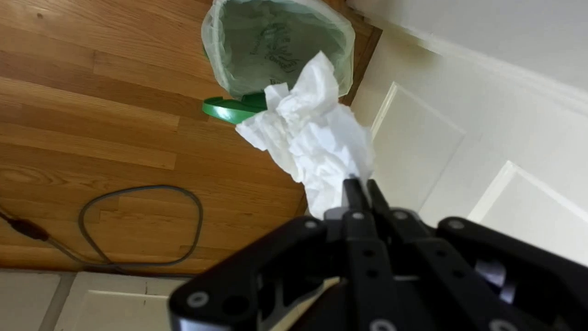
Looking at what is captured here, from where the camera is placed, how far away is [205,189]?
3.360 ft

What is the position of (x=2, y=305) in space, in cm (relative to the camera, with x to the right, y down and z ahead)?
(-79.2, 37.6, 91.0)

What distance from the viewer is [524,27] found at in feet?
1.200

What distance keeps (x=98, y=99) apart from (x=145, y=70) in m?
0.138

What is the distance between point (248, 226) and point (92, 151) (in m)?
0.519

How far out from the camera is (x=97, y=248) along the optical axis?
1.050 metres

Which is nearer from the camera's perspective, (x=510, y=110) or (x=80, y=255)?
(x=510, y=110)

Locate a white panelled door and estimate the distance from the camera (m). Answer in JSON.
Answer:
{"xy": [422, 133], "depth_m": 0.688}

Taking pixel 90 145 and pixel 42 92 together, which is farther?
pixel 90 145

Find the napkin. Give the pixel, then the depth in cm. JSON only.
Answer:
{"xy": [316, 133], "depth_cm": 17.6}

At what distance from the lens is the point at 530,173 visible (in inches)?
18.33

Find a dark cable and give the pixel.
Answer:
(200, 221)

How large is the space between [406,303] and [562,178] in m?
0.458

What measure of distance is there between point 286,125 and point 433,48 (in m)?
0.486

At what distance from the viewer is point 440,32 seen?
1.624 feet

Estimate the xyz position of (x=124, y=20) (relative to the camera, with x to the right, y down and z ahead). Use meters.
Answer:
(-0.378, -0.320, 0.741)

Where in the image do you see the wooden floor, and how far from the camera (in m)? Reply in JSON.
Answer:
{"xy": [115, 143], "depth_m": 0.886}

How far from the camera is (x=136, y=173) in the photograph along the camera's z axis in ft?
3.101

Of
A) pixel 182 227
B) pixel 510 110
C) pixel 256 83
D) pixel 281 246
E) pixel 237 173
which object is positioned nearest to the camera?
pixel 281 246

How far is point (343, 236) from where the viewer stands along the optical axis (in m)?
0.110

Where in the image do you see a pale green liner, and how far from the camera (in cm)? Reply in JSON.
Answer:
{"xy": [213, 43], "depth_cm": 59.6}

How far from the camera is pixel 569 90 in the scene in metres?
0.319
